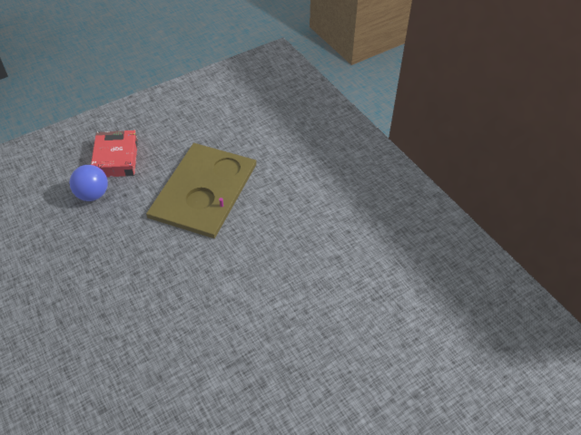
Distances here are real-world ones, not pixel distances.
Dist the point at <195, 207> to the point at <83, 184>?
approximately 12.9 cm
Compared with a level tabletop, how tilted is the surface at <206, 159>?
approximately 0°
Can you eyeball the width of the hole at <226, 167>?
approximately 3.4 cm
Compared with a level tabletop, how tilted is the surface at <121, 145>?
approximately 0°
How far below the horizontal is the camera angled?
approximately 51°
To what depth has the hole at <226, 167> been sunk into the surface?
approximately 0.3 cm
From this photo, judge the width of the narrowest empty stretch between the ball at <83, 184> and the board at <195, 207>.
approximately 5.8 cm
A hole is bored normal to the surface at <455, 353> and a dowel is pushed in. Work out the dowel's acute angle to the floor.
approximately 90°
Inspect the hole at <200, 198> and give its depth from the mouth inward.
approximately 0.6 cm
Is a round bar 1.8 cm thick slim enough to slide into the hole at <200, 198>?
yes
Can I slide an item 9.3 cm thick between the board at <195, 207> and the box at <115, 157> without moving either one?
no
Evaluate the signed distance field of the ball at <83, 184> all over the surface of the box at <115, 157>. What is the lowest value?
approximately 0.6 cm
